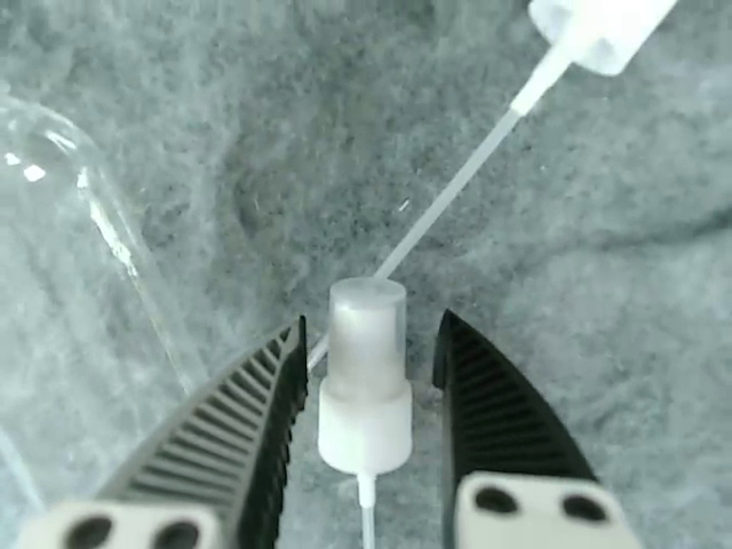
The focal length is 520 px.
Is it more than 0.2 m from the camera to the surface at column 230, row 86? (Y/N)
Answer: N.
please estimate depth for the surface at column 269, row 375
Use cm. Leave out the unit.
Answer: 10.7
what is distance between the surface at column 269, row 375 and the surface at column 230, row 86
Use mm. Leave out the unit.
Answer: 65
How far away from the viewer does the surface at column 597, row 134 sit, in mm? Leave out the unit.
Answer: 115
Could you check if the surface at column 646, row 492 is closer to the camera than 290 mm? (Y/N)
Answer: Y.
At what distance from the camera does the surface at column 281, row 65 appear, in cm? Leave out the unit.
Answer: 11.4
